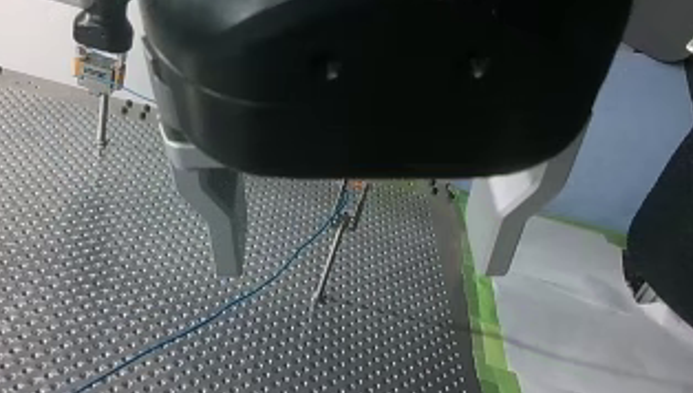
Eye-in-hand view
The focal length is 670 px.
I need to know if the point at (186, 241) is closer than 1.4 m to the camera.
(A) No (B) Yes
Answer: (B) Yes
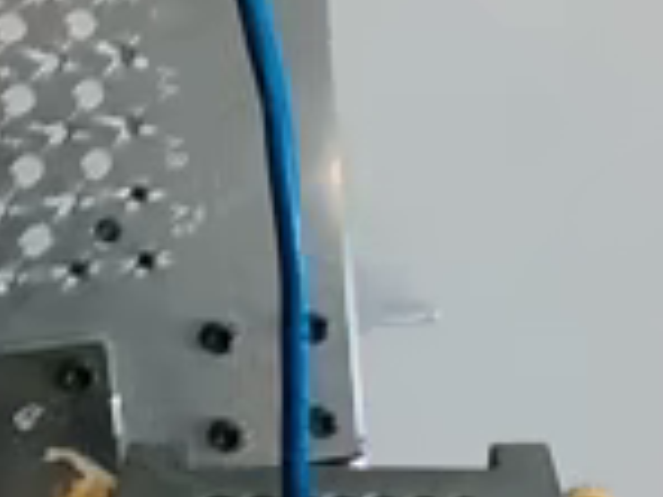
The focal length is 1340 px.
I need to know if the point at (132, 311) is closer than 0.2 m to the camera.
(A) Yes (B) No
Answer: (B) No
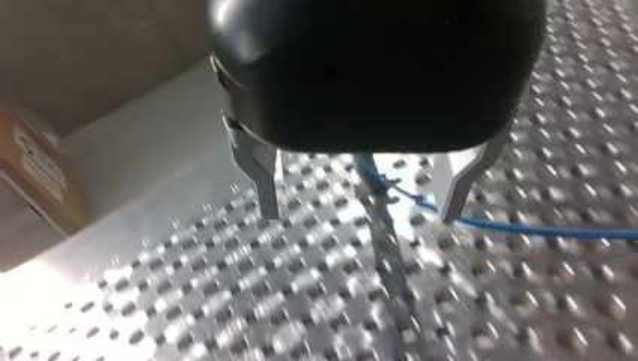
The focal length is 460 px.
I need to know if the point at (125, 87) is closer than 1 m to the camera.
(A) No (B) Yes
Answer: (A) No
